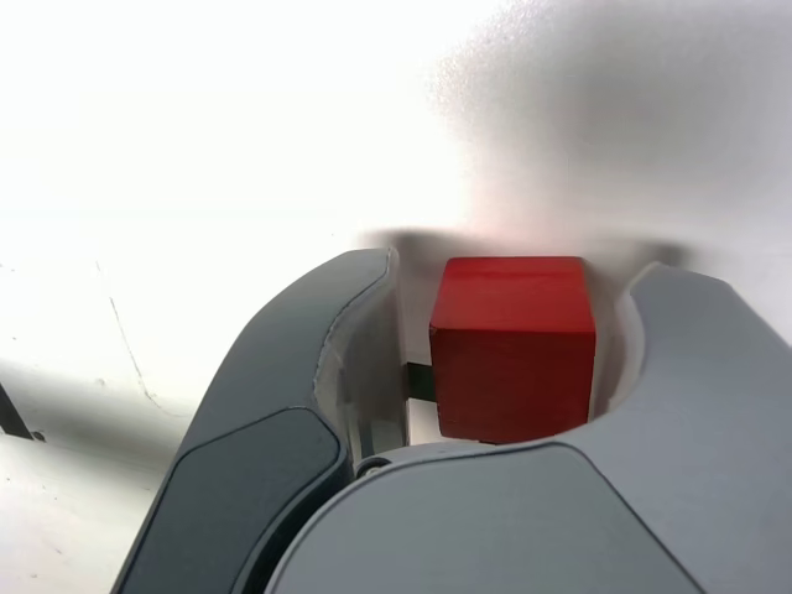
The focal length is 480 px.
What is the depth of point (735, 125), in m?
0.12
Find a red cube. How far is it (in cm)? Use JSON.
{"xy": [512, 334], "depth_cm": 11.6}
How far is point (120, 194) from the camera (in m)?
0.17
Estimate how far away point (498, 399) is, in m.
0.13
